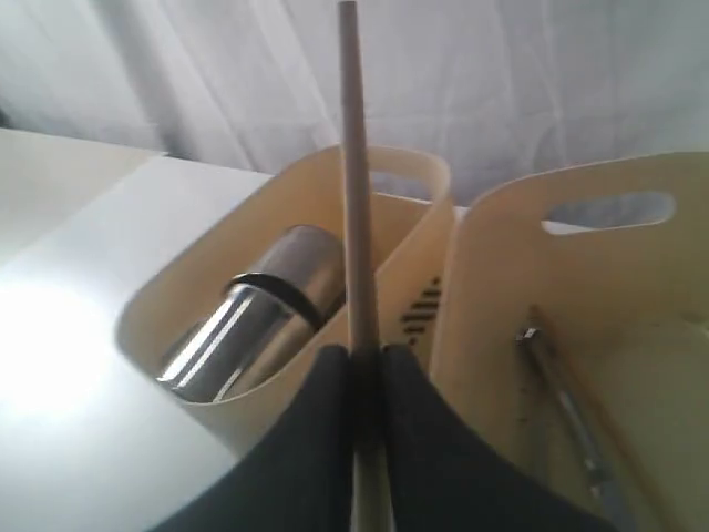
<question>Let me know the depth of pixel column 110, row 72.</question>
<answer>100.6 cm.</answer>
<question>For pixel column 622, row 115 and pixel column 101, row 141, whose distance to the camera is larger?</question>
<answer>Pixel column 101, row 141.</answer>
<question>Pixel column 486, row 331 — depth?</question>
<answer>37.8 cm.</answer>
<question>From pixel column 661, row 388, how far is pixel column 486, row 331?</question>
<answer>12.3 cm.</answer>
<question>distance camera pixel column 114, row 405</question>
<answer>54.1 cm.</answer>
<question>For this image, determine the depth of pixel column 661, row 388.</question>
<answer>37.4 cm.</answer>
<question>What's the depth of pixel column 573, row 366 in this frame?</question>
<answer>40.6 cm.</answer>
